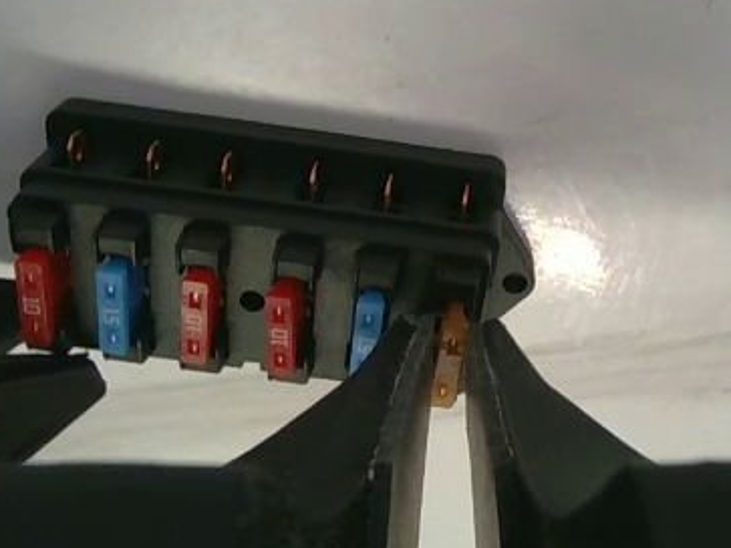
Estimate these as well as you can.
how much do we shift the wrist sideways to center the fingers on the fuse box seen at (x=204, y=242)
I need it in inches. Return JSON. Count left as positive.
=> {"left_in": 1.6}
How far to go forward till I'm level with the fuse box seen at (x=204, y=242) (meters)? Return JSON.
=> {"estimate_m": 0.009}
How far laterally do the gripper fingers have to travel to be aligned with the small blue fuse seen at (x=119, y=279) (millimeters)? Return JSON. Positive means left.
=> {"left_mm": 56}
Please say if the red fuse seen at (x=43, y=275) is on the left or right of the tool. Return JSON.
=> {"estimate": "left"}
